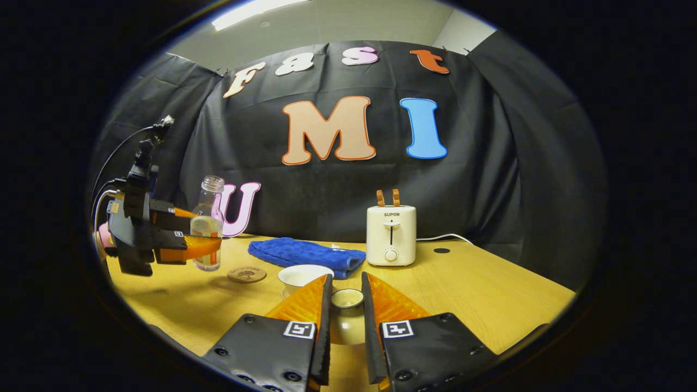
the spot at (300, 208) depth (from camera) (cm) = 73
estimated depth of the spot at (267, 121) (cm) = 71
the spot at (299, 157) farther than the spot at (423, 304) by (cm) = 48
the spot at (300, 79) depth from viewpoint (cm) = 69
